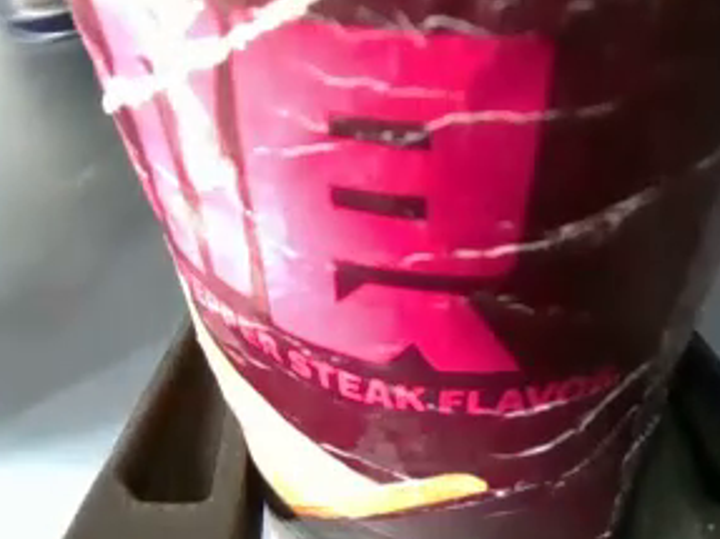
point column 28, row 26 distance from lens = 356mm
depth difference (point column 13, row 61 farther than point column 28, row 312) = 82mm
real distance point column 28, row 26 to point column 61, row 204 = 102mm
